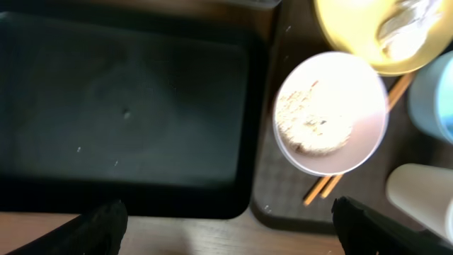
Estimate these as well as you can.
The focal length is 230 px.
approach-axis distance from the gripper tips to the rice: 0.170 m
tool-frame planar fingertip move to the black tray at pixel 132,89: 0.098 m to the left and 0.004 m up
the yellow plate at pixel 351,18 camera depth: 0.259 m
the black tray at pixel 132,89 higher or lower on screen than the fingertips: higher
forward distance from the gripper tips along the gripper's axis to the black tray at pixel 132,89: 0.158 m
